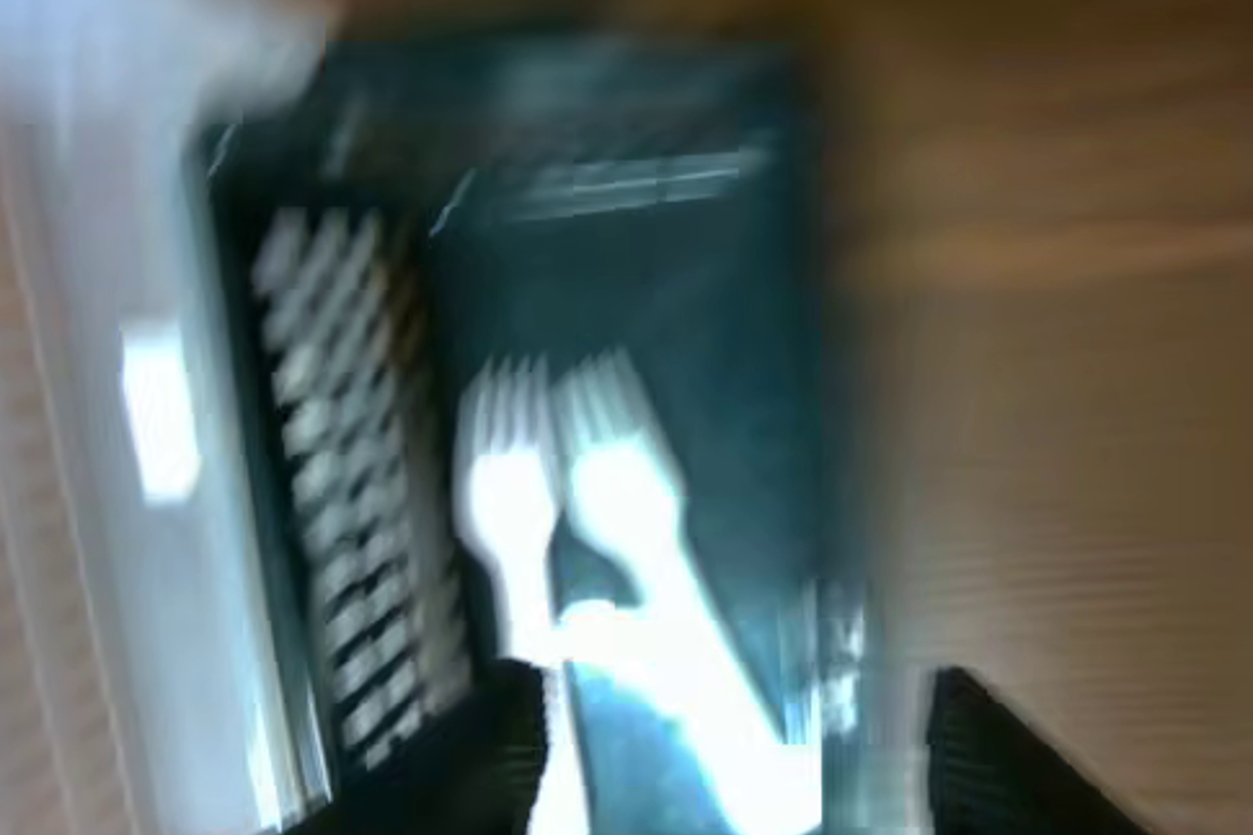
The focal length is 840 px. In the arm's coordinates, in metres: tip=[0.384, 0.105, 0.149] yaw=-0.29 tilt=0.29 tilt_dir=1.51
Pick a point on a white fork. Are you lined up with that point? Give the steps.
White fork: pixel (507, 513)
Spot straight below the gripper: (770, 460)
Error right in the image ≈ -0.078 m
Error up in the image ≈ -0.016 m
Image right, in the arm's axes = (cos(yaw), sin(yaw)) = (cos(-0.29), sin(-0.29)) = (0.958, -0.286)
Image up, in the arm's axes = (-sin(yaw), cos(yaw)) = (0.286, 0.958)
Move = error right × image right + error up × image up = -0.078 × (0.958, -0.286) + (-0.016) × (0.286, 0.958) = (-0.079, 0.007) m
New position = tip + move = (0.384, 0.105) + (-0.079, 0.007) = (0.305, 0.112) m
Length of the move = √((-0.079)² + 0.007²) = 0.079 m
Lined up (within 0.02 m)? 0.079 ≥ 0.02, so no
